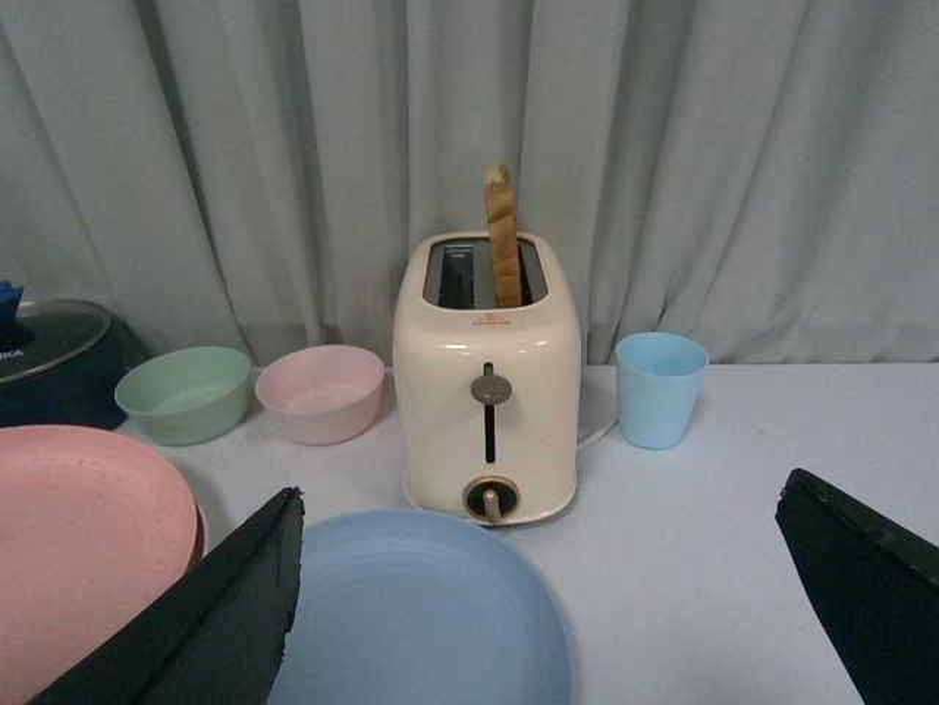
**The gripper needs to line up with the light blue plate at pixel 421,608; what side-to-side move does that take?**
Left: 4.0 cm.

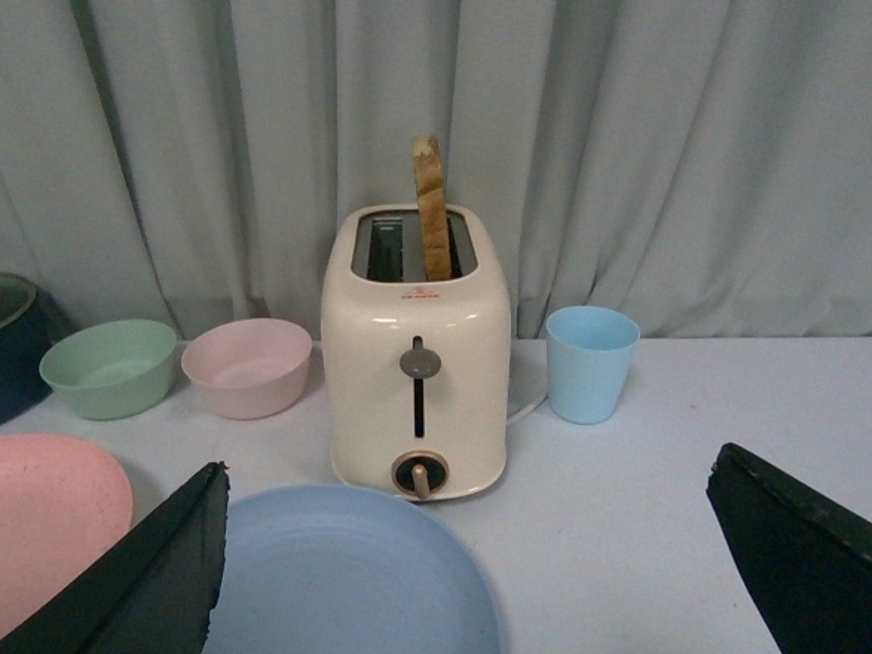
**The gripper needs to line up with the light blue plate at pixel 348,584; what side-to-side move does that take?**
Left: 4.0 cm.

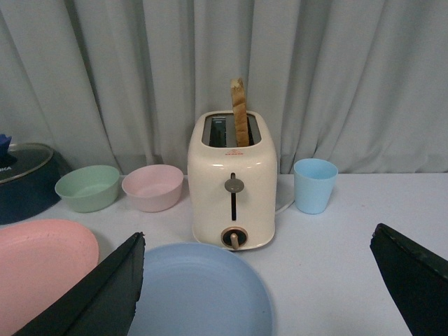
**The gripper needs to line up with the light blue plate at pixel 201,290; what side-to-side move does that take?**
Left: 4.0 cm.

